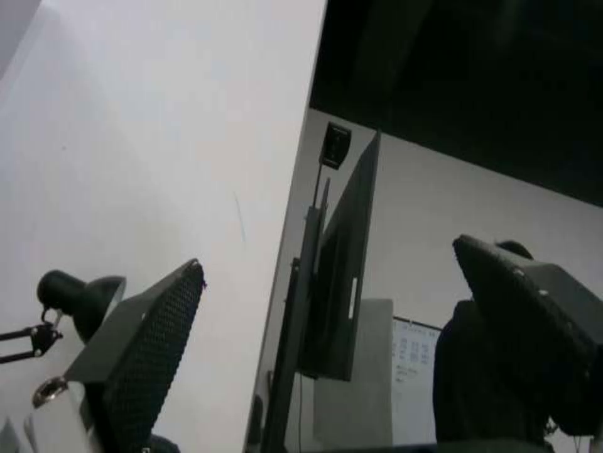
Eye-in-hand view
Find the distance between pixel column 100, row 226 and the camera. Answer in centimetres. Use a full sentence.
Answer:
Pixel column 100, row 226 appears at a camera distance of 80.9 cm.
I need to know which is nearer the camera, pixel column 135, row 31 or pixel column 463, row 343. Use a full sentence.
Answer:
Of the two, pixel column 135, row 31 and pixel column 463, row 343, the one nearest the camera is pixel column 135, row 31.
Relative to the camera, is pixel column 225, row 146 nearer than pixel column 451, row 428? Return a boolean.
Answer:
True
Distance of pixel column 124, row 164 from the lens? Answer in centimetres. Use a full sentence.
Answer:
Pixel column 124, row 164 lies at roughly 84.3 cm from the camera.
What's the depth of pixel column 81, row 80 in this frame? Answer in centimetres. Use a full sentence.
Answer:
The z-distance from the camera to pixel column 81, row 80 is 89.2 cm.
